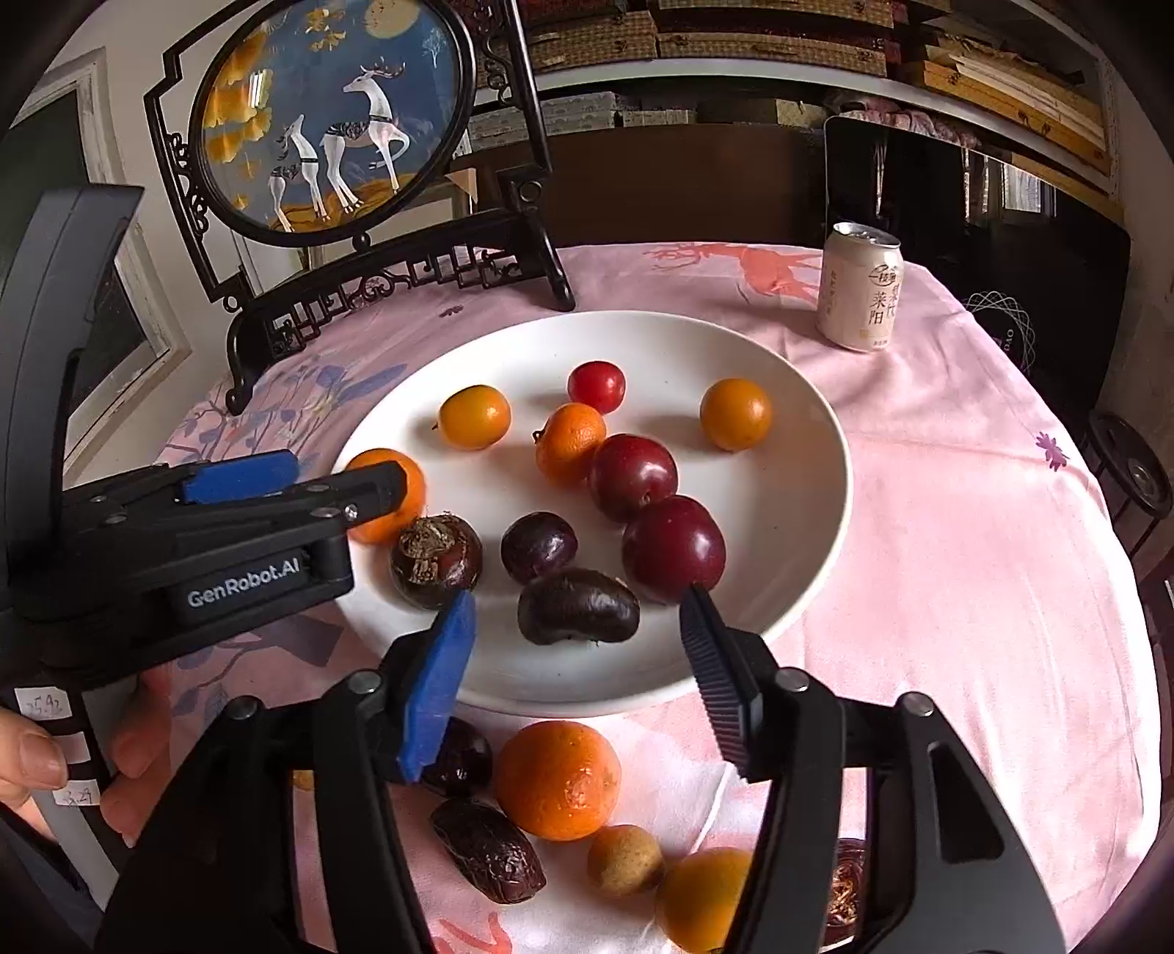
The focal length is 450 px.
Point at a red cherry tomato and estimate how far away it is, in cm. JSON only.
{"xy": [596, 382], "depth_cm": 24.1}
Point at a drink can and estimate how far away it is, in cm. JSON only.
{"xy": [862, 276], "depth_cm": 24.5}
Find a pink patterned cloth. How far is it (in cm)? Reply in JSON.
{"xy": [952, 581], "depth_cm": 15.2}
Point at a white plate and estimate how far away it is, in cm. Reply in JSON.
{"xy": [780, 498], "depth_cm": 19.1}
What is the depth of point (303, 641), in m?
0.183
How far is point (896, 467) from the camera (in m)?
0.202
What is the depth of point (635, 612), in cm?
14.3
